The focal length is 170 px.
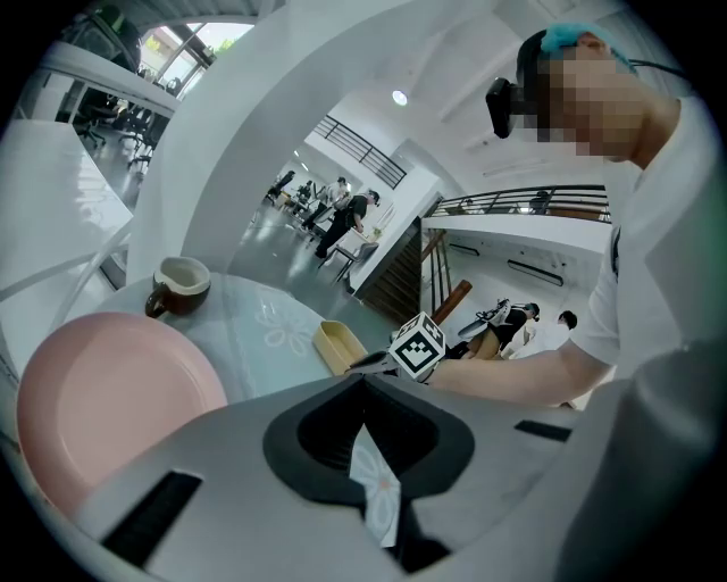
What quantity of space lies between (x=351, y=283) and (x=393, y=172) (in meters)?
4.56

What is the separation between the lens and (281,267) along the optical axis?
1.87 metres

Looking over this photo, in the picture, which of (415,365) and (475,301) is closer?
(415,365)

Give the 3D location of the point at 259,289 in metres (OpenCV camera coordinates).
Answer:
(-0.282, -0.004, 0.430)

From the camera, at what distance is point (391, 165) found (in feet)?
15.62

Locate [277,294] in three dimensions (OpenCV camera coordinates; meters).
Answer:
(-0.244, 0.012, 0.465)

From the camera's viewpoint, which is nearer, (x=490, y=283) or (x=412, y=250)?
(x=490, y=283)

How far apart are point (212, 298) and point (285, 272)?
168.8cm

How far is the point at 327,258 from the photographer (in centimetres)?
267.0

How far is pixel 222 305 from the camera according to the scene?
11.79 inches

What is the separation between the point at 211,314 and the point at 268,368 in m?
0.15

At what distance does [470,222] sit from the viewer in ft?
10.73

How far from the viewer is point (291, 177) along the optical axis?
4018 millimetres

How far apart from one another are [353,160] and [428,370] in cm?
599.6

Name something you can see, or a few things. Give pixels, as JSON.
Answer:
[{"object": "container", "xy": [335, 342]}]

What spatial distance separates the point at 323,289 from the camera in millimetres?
2146

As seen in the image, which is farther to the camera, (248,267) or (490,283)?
(490,283)

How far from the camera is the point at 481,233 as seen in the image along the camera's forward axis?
9.877 ft
